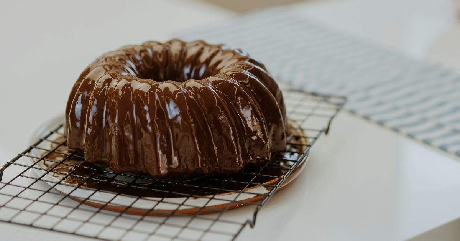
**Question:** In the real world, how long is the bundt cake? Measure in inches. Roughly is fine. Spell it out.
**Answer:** nine inches

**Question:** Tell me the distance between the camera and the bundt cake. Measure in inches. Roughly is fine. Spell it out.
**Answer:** twenty-seven inches

